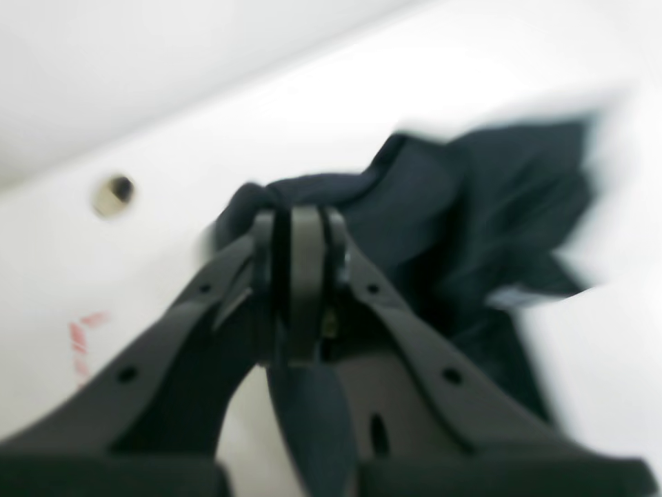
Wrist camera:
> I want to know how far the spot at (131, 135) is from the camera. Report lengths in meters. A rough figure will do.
0.52 m.
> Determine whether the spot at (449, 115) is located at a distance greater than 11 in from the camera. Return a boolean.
True
